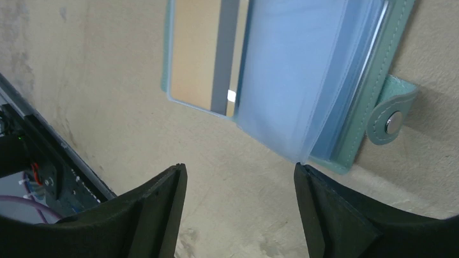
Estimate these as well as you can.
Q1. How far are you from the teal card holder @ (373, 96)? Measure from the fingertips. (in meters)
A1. 0.081

